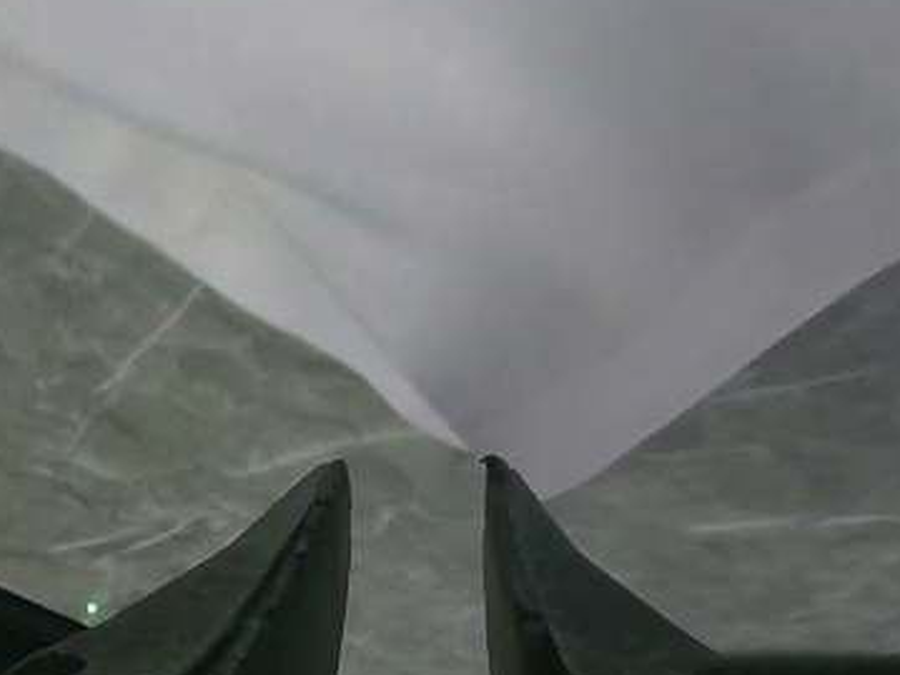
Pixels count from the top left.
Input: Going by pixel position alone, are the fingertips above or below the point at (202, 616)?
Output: above
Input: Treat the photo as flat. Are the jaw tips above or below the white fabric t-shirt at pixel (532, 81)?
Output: below
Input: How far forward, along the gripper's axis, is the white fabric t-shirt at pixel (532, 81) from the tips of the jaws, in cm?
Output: 4.6
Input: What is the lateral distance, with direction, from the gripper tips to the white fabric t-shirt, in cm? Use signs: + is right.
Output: 1.8
